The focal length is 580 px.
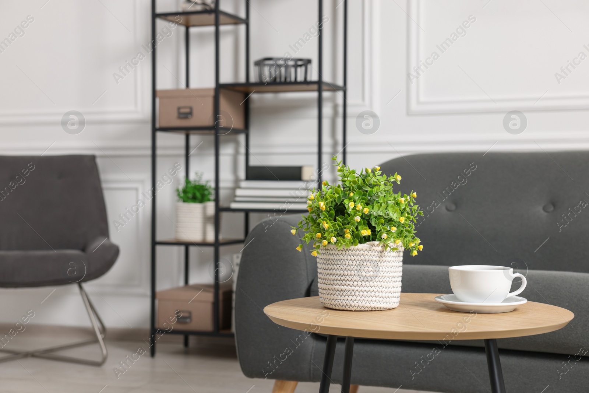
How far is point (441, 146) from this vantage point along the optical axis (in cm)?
261

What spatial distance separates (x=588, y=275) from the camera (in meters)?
1.57

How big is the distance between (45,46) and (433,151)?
218 centimetres

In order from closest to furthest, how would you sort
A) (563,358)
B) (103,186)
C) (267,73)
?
(563,358), (267,73), (103,186)

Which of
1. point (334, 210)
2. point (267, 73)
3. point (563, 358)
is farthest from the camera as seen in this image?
point (267, 73)

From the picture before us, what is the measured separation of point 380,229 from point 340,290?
13 cm

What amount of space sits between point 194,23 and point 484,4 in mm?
1353

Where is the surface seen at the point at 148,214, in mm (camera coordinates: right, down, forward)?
(-764, 96, 3041)

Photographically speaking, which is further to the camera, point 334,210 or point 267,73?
point 267,73

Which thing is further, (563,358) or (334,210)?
(563,358)

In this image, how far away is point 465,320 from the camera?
0.95 meters

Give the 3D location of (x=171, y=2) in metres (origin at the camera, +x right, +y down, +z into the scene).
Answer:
(-0.63, -0.99, 2.98)

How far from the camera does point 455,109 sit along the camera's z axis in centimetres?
258

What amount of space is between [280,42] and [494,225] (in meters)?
1.38

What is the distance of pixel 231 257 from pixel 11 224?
1.07m

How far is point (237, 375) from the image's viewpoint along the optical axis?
2340mm

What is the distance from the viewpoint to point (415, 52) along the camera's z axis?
264 centimetres

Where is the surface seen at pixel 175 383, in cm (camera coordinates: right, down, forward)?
(-45, 71, 221)

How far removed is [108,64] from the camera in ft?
10.2

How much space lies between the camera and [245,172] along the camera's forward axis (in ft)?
9.43

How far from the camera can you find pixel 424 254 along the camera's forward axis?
7.03 ft

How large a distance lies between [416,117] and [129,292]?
5.65 ft

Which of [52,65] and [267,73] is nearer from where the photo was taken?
[267,73]
